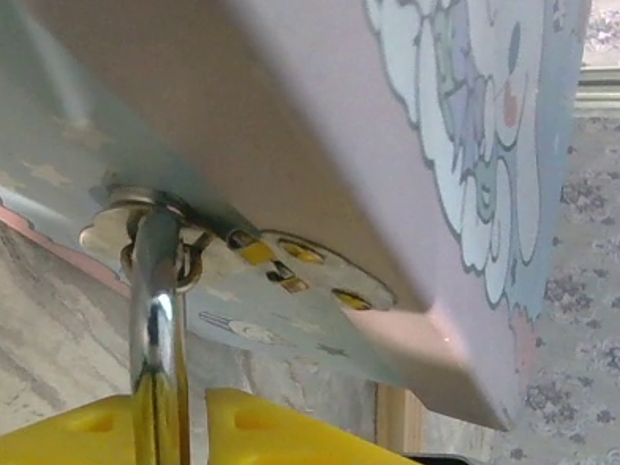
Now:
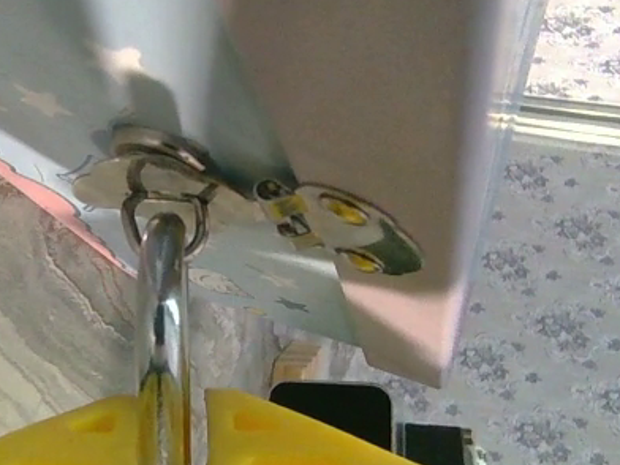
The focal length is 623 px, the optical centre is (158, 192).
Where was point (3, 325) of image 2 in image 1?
[94, 314]
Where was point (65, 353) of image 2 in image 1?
hidden
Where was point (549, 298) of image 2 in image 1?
out of view
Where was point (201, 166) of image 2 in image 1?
moved
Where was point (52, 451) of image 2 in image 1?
on the gripper
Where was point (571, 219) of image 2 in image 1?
out of view
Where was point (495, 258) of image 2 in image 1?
out of view
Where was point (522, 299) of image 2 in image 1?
out of view
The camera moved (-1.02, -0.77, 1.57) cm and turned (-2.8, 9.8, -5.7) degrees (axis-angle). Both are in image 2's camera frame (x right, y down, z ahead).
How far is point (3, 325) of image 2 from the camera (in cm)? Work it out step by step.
Match in image 1: (94, 314)
Lens distortion: small
Corrected for the turn = (94, 314) rotated by (2.8, -9.8, 5.7) degrees = (-26, 274)
Parallax in y = 274 − 325 = -51 px
Pixels from centre = 274 − 192 = 82 px
Depth = (focal length × move down − pixels from centre × move ahead) ÷ parallax = (623 × (-0.77) − 82 × 1.57) ÷ (-51) = (-479.71 − 128.74) ÷ (-51) = -608.45 ÷ (-51) = 11.9 cm
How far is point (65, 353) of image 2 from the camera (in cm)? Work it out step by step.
Match in image 1: hidden, so can't triangulate
Depth by eye ≈ 13.8 cm
